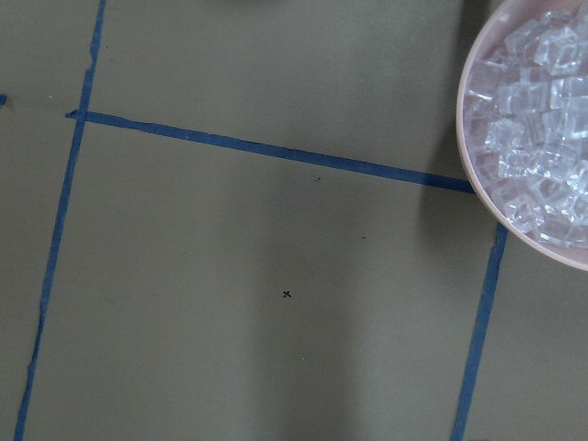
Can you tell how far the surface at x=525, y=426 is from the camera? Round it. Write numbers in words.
thirty-five centimetres

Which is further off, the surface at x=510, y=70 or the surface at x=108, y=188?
the surface at x=108, y=188

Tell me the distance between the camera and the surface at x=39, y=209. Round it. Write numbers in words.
forty-three centimetres

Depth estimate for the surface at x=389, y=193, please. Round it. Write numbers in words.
thirty-seven centimetres

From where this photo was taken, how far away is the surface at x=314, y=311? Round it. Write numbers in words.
thirty-eight centimetres

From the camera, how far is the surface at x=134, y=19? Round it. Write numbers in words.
forty-one centimetres

